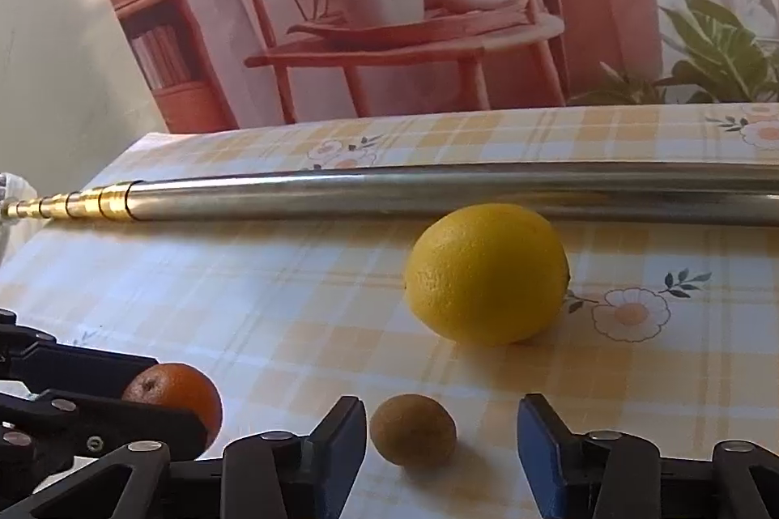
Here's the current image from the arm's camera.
width (the yellow citrus): 6 cm
est. distance the yellow citrus located at (489,268) to the long metal pole located at (637,192): 9 cm
the yellow citrus range from camera: 21 cm
